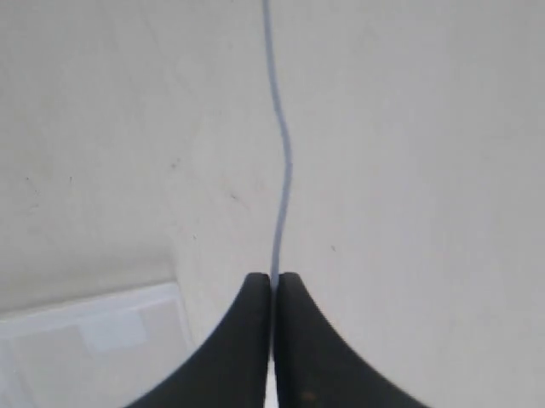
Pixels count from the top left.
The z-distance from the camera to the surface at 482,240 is 24 cm.
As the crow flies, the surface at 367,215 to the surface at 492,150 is 7 cm.
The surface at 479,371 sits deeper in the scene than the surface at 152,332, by 6 cm.
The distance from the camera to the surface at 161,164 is 19 cm.
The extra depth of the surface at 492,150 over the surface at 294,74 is 3 cm.
